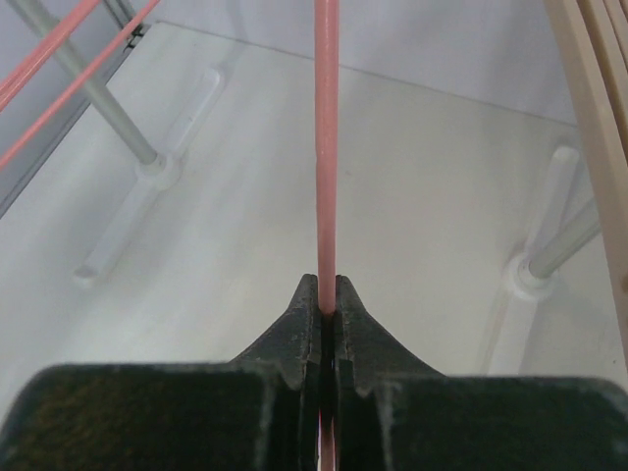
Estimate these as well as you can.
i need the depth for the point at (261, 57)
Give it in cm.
69.2
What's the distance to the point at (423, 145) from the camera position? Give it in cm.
58.0
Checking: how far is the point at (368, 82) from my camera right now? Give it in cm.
63.9
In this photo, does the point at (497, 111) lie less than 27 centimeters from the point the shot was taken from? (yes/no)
no
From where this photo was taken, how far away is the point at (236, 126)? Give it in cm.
64.1
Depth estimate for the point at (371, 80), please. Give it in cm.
64.0
